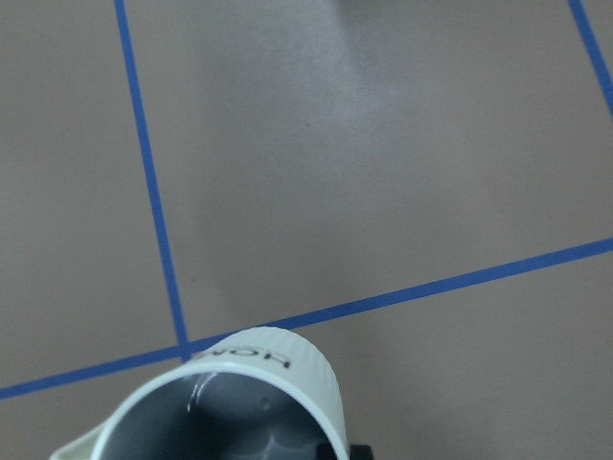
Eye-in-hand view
the point at <420, 59> depth (from camera): 15.1 inches
depth of the point at <126, 224>: 16.2 inches
real distance the point at <126, 224> to the point at <207, 125>: 4.7 inches
3D dist the point at <151, 355> to the point at <457, 242>: 11.1 inches
the point at <143, 186> or the point at <594, 196> farther away: the point at <143, 186>
the point at <207, 125> z-depth: 16.1 inches
dist the point at <143, 186> to the point at <420, 59>: 10.8 inches
